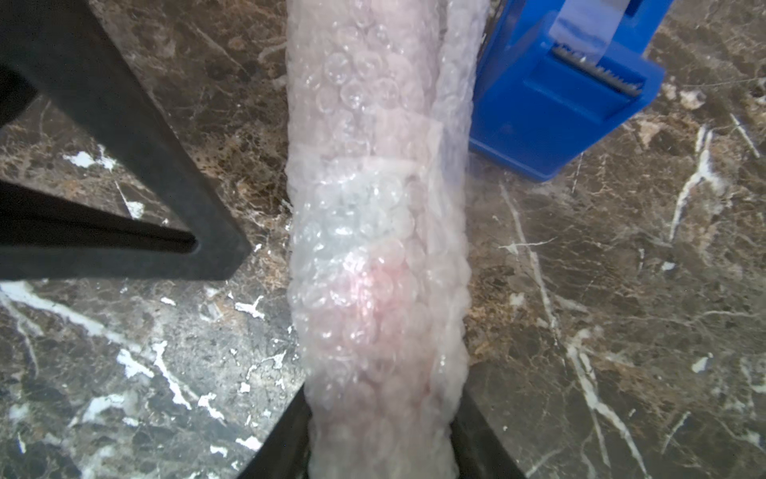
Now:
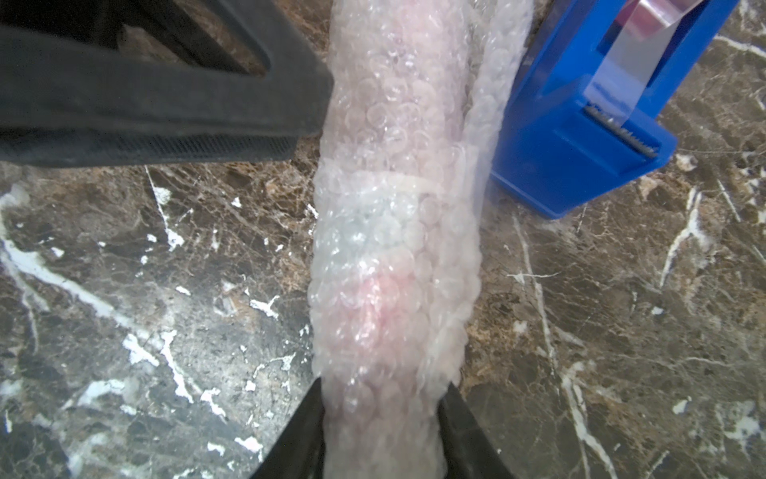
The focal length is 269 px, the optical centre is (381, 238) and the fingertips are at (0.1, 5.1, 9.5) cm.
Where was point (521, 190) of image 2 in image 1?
[504, 154]
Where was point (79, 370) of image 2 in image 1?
[79, 388]
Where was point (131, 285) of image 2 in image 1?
[117, 302]
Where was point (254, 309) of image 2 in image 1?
[240, 312]
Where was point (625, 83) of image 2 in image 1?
[599, 14]
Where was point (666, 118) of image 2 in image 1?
[666, 53]
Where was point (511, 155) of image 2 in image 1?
[486, 118]
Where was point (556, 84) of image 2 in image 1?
[523, 29]
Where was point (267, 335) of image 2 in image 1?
[256, 336]
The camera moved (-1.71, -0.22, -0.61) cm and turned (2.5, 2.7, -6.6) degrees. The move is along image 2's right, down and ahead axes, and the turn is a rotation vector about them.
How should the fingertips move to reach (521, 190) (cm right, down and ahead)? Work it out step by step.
In image 1: (504, 154)
Lens distortion: small
With the camera's turn undone = (504, 154) rotated by (-2.5, -2.7, 6.6) degrees = (496, 182)
Shift in x = 496 - 521 = -25 px
Pixels from centre = 496 - 381 = 115 px
Depth = (focal length * move right - pixels from centre * move ahead) / shift = (269 * (-1.71) - 115 * (-0.61)) / (-25) = (-459.99 - (-70.15)) / (-25) = -389.84 / (-25) = 15.6 cm
Right of the camera ≈ 8.1 cm
Down from the camera ≈ -2.6 cm
Offset = (right, down, depth) - fingertips = (8.1, -2.6, 15.6) - (0.1, 5.1, 9.5) = (8.0, -7.7, 6.1) cm
If I closed now, would that point be between the fingertips? no
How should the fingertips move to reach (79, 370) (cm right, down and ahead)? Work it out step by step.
In image 1: (79, 388)
Lens distortion: small
With the camera's turn undone = (79, 388) rotated by (-2.5, -2.7, 6.6) degrees = (23, 373)
Shift in x = 23 - 79 = -56 px
Pixels from centre = 23 - 381 = -358 px
Depth = (focal length * move right - pixels from centre * move ahead) / shift = (269 * (-1.71) - (-358) * (-0.61)) / (-56) = (-459.99 - 218.38) / (-56) = -678.37 / (-56) = 12.1 cm
Right of the camera ≈ -13.7 cm
Down from the camera ≈ 5.6 cm
Offset = (right, down, depth) - fingertips = (-13.7, 5.6, 12.1) - (0.1, 5.1, 9.5) = (-13.8, 0.5, 2.6) cm
If I closed now, would that point be between the fingertips? no
